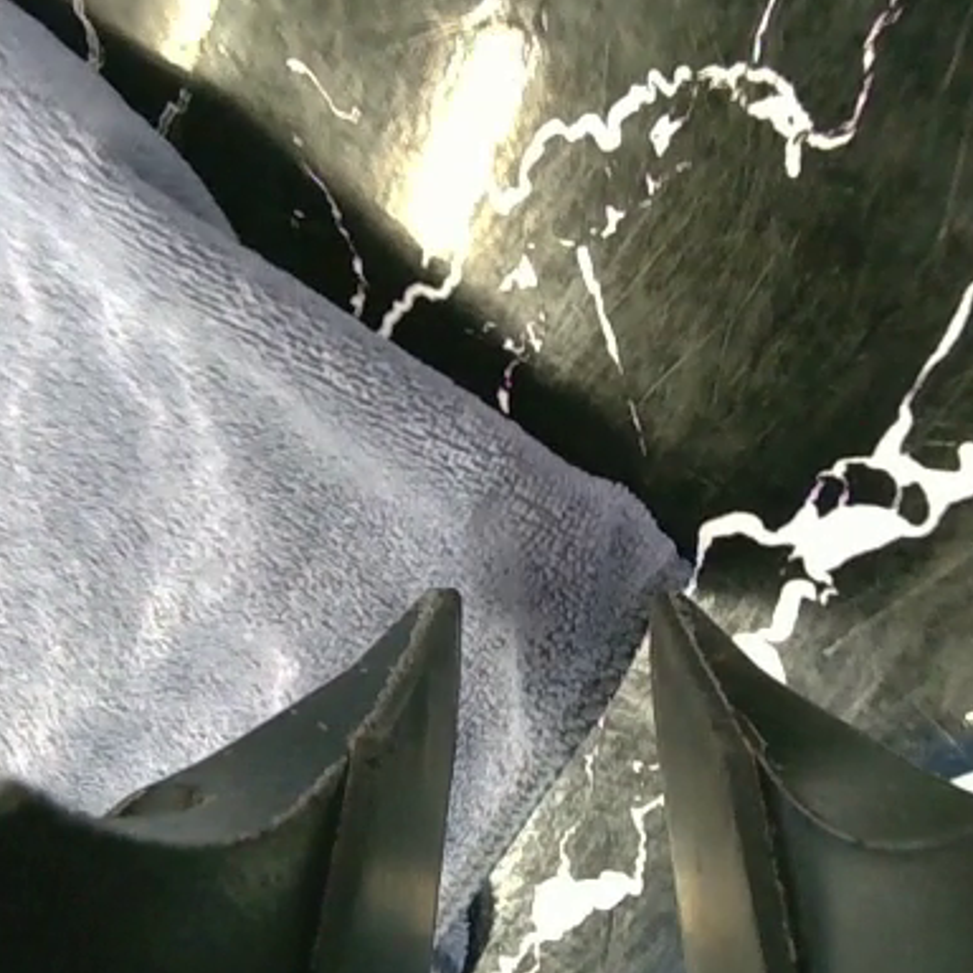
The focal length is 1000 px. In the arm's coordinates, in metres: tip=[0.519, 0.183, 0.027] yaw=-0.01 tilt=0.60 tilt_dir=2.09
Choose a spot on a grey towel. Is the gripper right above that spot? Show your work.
Grey towel: at (89, 490)
Spot straight below the gripper: (559, 597)
Offset right in the picture ≈ -0.095 m
Offset up in the picture ≈ 0.004 m
Picture right, in the arm's axes = (cos(yaw), sin(yaw)) = (cos(-0.01), sin(-0.01)) = (1.000, -0.010)
Picture up, in the arm's axes = (-sin(yaw), cos(yaw)) = (0.010, 1.000)
Move = offset right × picture right + offset up × picture up = -0.095 × (1.000, -0.010) + 0.004 × (0.010, 1.000) = (-0.095, 0.005) m
Target = tip + move = (0.519, 0.183) + (-0.095, 0.005) = (0.424, 0.188) m
Length of the move = √((-0.095)² + 0.005²) = 0.095 m
Lined up (within 0.02 m)? 0.095 ≥ 0.02, so no
